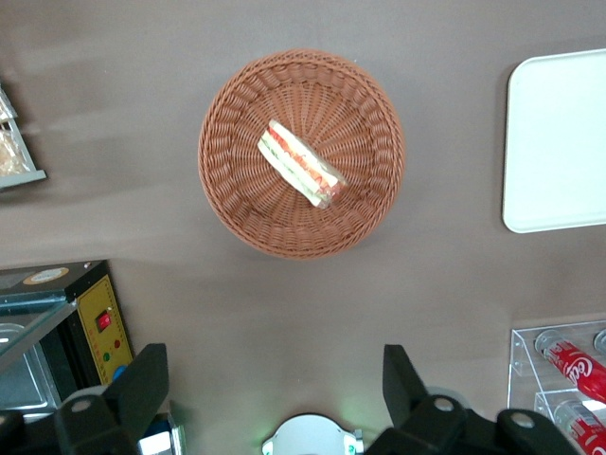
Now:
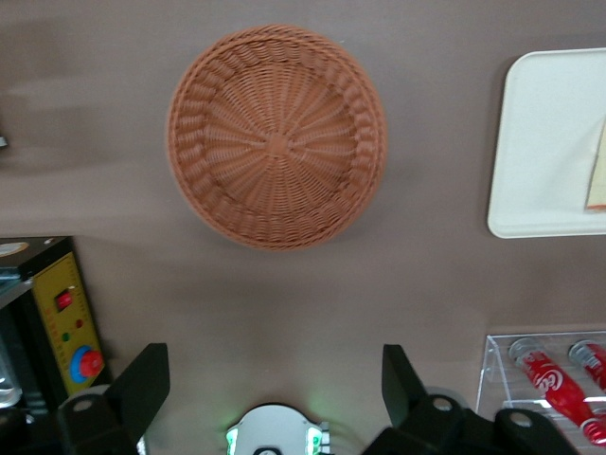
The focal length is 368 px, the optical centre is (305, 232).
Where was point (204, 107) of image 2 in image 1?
[231, 129]
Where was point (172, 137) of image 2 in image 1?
[203, 158]
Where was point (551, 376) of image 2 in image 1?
[581, 364]
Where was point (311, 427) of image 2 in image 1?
[345, 436]
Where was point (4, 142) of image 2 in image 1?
[43, 175]
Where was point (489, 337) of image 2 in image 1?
[514, 332]
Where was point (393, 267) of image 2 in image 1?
[416, 269]
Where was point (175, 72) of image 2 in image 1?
[202, 99]
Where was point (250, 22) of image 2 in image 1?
[269, 49]
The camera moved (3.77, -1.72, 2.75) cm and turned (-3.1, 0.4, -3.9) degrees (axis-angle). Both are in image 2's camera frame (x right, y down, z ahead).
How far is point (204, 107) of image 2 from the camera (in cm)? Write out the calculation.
Same point in image 1: (231, 129)
Lens distortion: small
Without the rotation = (231, 129) rotated by (3.1, -0.4, 3.9) degrees = (235, 102)
Shift in x = 235 - 204 = 31 px
Pixels from centre = 235 - 305 = -70 px
Depth = (focal length × move right - pixels from centre × move ahead) / shift = (368 × 3.77 - (-70) × 2.75) / 31 = (1387.36 - (-192.5)) / 31 = 1579.86 / 31 = 51.0 cm
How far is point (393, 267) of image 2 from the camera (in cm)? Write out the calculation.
Same point in image 1: (416, 269)
Lens distortion: small
Without the rotation = (416, 269) rotated by (3.1, -0.4, 3.9) degrees = (411, 256)
Shift in x = 411 - 393 = 18 px
Pixels from centre = 411 - 305 = 106 px
Depth = (focal length × move right - pixels from centre × move ahead) / shift = (368 × 3.77 - 106 × 2.75) / 18 = (1387.36 - 291.5) / 18 = 1095.86 / 18 = 60.9 cm
